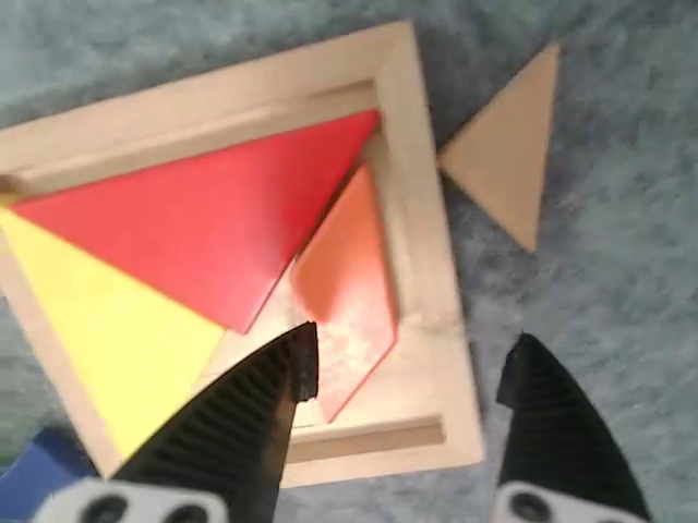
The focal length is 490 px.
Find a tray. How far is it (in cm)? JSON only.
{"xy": [218, 93], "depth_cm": 11.3}
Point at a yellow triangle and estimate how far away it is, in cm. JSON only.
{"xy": [119, 350], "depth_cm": 14.5}
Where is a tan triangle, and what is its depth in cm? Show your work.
Pixel: (504, 157)
Edges: (454, 136), (547, 148)
Apparent size = √((547 - 454)² + (148 - 136)²) = 94 px
True size ≈ 2.2 cm
Depth = focal length · true size / apparent size = 490 · 2.2 / 94 = 11.5 cm
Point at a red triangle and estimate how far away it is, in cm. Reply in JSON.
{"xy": [206, 235], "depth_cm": 12.7}
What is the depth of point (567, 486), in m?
0.08
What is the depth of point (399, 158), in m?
0.12
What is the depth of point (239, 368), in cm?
10.6
